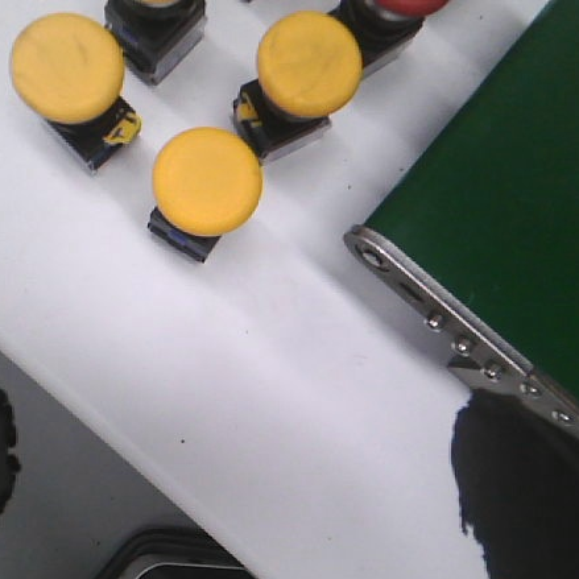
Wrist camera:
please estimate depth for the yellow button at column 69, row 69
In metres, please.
Approx. 0.219 metres
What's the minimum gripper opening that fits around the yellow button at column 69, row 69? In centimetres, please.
Approx. 3.7 centimetres
